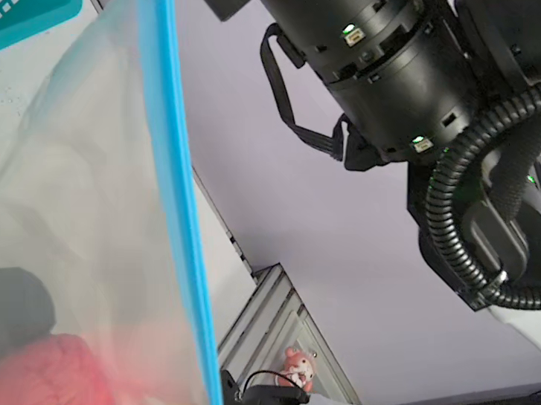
how far away is the point at (x=358, y=59) from the camera in this shot 21.3 cm
What's the camera's distance to the point at (x=324, y=30)? 20.7 cm
I want to know how far the point at (x=407, y=143) is from the camera. 23.4 cm
How far does the camera sit from the point at (x=293, y=220)? 76.7 cm
What is the distance between the camera and the point at (x=298, y=12)? 20.5 cm
How far is the point at (x=507, y=54) from where the picture was taken? 20.7 cm
